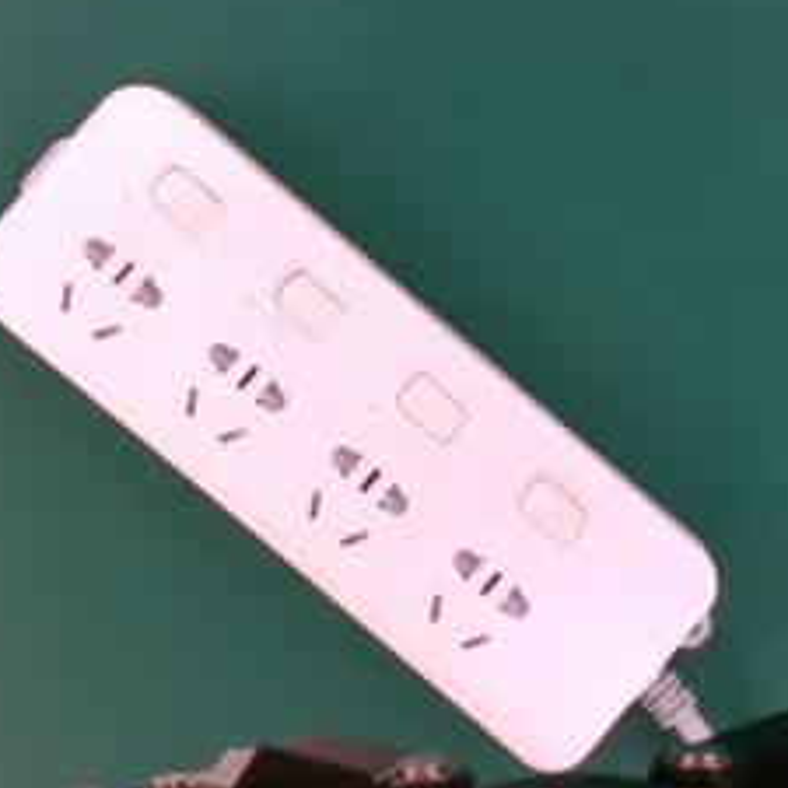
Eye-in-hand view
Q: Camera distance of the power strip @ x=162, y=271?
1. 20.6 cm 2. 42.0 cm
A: 2.
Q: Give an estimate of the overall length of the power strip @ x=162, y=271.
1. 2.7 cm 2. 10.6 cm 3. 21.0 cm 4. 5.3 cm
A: 3.
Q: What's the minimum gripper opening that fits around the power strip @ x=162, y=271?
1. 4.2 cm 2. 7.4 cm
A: 2.
